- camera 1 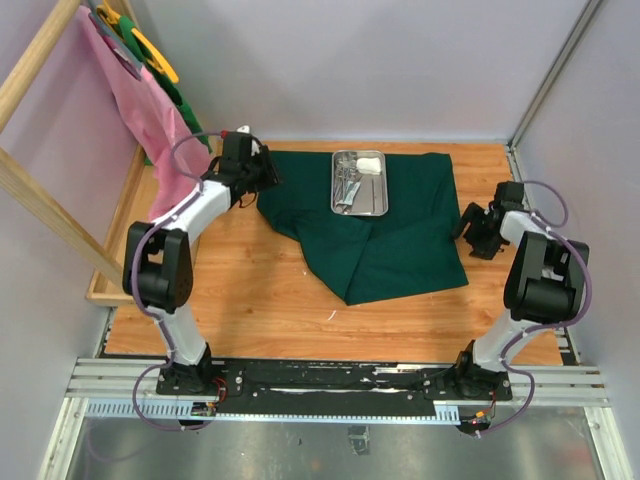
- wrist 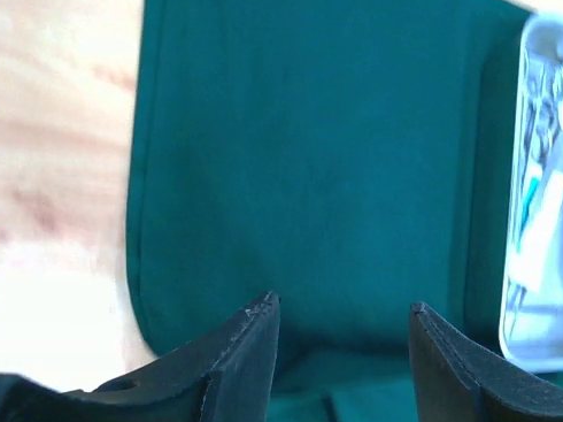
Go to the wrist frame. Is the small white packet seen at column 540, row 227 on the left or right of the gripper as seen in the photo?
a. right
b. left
a. right
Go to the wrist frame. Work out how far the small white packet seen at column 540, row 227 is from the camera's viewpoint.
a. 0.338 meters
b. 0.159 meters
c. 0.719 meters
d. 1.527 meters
a. 0.338 meters
